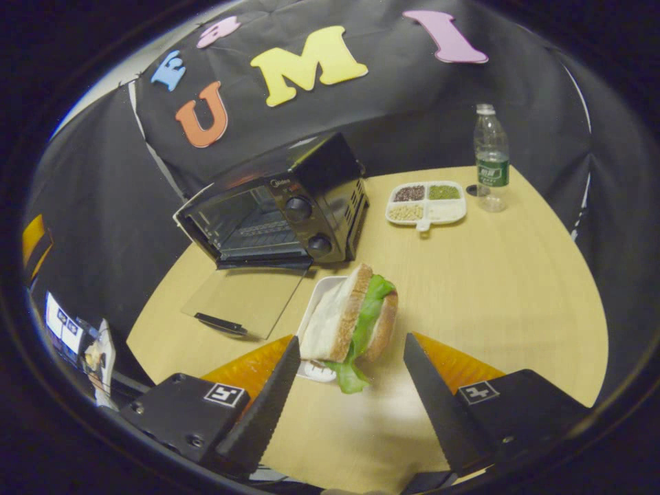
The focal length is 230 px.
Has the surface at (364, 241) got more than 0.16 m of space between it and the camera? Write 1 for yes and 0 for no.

1

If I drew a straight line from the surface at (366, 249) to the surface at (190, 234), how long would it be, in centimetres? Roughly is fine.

approx 37 cm

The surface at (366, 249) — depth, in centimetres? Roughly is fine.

The surface at (366, 249) sits about 38 cm away.

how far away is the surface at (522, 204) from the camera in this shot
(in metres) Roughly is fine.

About 0.31 m.

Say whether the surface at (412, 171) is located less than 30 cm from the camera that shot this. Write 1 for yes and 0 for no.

0

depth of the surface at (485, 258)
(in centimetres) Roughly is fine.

Close to 27 cm.

